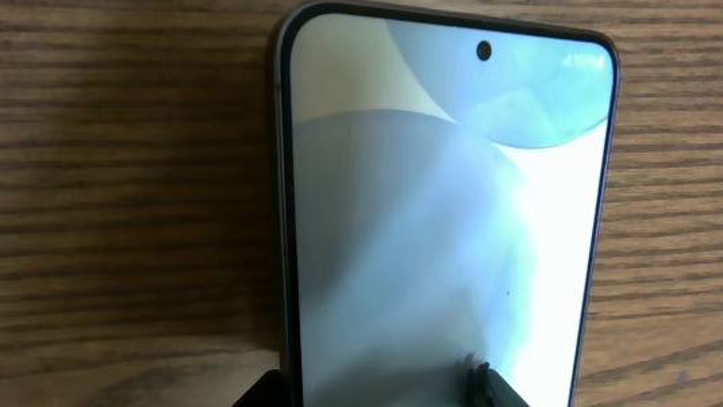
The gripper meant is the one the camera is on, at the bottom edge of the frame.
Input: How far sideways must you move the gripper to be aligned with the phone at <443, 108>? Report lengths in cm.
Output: 1.4 cm right.
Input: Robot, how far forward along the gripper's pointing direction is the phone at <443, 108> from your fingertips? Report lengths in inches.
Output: About 0.4 in.
